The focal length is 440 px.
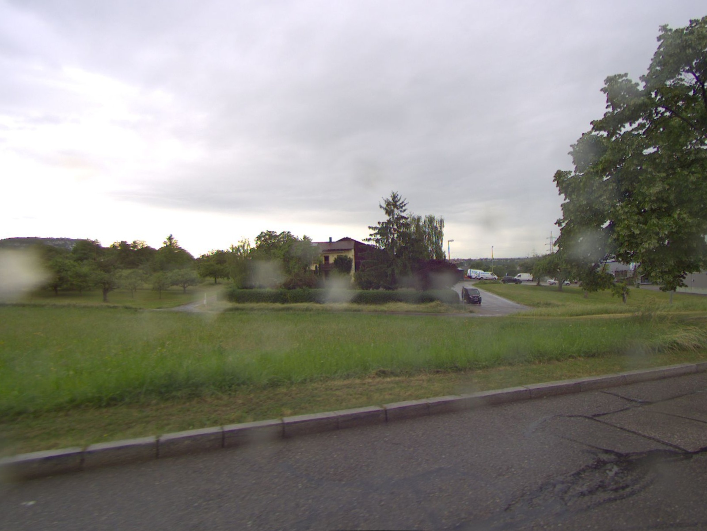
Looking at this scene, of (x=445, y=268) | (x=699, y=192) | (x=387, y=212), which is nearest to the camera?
(x=699, y=192)

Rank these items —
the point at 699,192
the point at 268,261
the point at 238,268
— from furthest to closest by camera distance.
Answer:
1. the point at 268,261
2. the point at 238,268
3. the point at 699,192

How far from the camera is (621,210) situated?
1146 centimetres

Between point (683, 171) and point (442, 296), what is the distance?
141 ft

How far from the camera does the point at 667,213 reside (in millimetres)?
10469

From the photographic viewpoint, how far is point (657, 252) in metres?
10.7

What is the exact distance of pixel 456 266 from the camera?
55840mm

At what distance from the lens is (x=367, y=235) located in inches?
2344

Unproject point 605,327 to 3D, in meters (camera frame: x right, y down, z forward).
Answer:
(5.53, 1.30, 9.21)

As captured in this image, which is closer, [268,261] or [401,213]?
[401,213]

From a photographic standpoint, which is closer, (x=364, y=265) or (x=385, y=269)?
(x=385, y=269)

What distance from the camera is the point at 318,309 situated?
4336cm

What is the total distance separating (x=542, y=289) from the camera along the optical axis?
71.3 m

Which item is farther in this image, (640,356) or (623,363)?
(640,356)

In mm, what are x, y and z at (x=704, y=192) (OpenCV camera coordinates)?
(8745, -1758, 10323)

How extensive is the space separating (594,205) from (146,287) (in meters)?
82.1

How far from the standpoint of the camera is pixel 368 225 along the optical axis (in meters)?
58.1

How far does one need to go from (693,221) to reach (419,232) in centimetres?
5439

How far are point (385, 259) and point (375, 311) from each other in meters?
17.9

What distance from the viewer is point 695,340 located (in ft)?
28.5

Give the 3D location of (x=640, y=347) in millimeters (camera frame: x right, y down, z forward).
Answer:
(5580, 1522, 8096)

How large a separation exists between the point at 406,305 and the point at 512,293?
23.7 metres

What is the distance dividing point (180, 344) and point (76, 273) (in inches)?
2996
